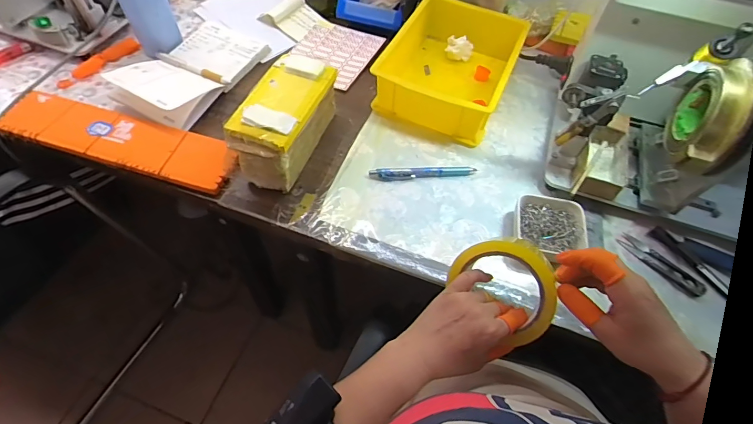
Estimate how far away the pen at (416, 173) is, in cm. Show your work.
Edge pixels: (368, 175), (476, 171)
Actual size parallel to the image plane ≈ 14.5 cm
Size in the image = √((476 − 368)² + (175 − 171)²) = 108 px
Focal length ≈ 410 px
Distance from the camera = focal length × actual size / size in the image = 410 × 14.5 / 108 = 55.0 cm
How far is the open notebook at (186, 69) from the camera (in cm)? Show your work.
Edge pixels: (131, 108), (263, 43)
Actual size parallel to the image plane ≈ 22.8 cm
Size in the image = √((263 − 131)² + (108 − 43)²) = 147 px
Distance from the camera = focal length × actual size / size in the image = 410 × 22.8 / 147 = 63.6 cm
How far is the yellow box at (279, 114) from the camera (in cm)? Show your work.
Edge pixels: (319, 60), (248, 181)
Actual size parallel to the image plane ≈ 18.4 cm
Size in the image = √((319 − 248)² + (181 − 60)²) = 140 px
Distance from the camera = focal length × actual size / size in the image = 410 × 18.4 / 140 = 53.9 cm
